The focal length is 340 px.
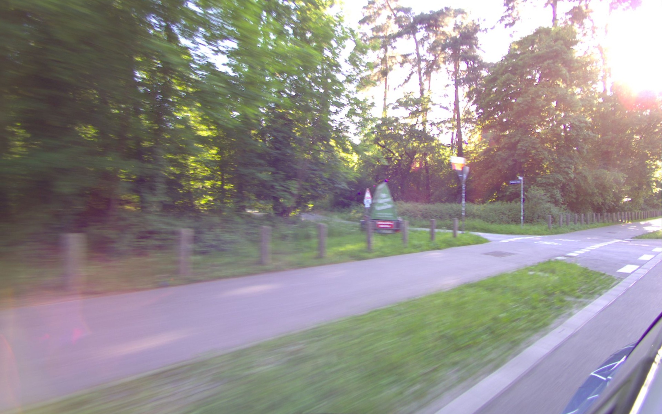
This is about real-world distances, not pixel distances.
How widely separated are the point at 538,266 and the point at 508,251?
92.5 inches

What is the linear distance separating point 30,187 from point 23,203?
402mm

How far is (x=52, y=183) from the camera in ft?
23.4

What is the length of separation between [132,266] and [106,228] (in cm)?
263

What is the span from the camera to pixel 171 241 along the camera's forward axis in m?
8.97

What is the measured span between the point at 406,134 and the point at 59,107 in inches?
1167

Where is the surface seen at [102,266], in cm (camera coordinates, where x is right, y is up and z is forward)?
(-411, -113, 627)

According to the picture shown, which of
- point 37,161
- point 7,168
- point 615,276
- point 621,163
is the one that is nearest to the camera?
point 37,161

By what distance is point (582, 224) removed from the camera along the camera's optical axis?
2214 cm

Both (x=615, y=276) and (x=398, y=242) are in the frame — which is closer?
(x=615, y=276)

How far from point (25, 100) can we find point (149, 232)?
12.3 ft

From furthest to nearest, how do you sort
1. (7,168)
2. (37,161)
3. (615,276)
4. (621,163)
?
(621,163), (615,276), (7,168), (37,161)

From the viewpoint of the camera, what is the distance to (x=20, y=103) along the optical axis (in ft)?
21.2

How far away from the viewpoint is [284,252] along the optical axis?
8.45 meters

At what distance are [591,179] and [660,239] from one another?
12178mm

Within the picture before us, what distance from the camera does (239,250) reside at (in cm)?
807

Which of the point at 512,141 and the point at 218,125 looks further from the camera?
the point at 512,141

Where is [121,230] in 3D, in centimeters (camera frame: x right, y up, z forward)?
(-424, -55, 709)

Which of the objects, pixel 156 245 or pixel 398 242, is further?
pixel 398 242

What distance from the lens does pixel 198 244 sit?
7660mm

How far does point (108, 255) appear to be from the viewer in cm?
659

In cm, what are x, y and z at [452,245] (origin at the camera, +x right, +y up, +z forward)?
(426, -137, 1160)

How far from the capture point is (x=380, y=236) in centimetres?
1048
